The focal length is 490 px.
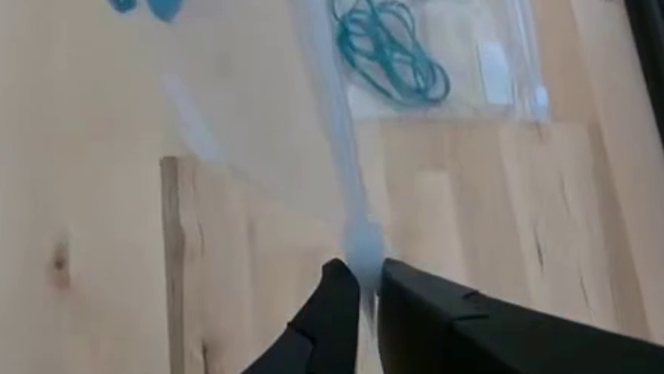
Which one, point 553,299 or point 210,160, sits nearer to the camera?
point 210,160

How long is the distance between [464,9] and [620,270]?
0.209 m

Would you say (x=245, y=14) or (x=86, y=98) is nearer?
(x=86, y=98)

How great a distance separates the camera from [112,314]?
0.237 meters

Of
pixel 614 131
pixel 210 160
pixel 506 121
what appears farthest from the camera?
pixel 614 131

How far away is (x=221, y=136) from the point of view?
0.277 m

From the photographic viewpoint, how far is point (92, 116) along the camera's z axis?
10.17 inches

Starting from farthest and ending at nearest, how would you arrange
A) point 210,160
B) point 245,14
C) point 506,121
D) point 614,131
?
point 614,131 > point 506,121 > point 245,14 > point 210,160

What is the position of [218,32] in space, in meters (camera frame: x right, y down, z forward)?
(-0.069, -0.092, 0.292)

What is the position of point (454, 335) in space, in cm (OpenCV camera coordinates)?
(1.5, 1.9, 6.2)

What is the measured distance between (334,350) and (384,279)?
0.114 feet

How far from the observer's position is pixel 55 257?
236 mm

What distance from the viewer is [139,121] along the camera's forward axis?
26.5cm

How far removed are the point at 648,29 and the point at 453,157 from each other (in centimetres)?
20.7

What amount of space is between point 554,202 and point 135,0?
294 mm

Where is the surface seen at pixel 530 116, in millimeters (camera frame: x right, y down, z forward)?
(137, -48, 345)

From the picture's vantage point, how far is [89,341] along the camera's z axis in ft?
0.759

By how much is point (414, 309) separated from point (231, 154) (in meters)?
0.214

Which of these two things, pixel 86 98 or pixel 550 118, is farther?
pixel 550 118

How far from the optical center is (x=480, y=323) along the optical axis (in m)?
0.062

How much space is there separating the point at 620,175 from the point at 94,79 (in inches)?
13.87

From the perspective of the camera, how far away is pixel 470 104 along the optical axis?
13.09 inches

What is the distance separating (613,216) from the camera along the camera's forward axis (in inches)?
13.59
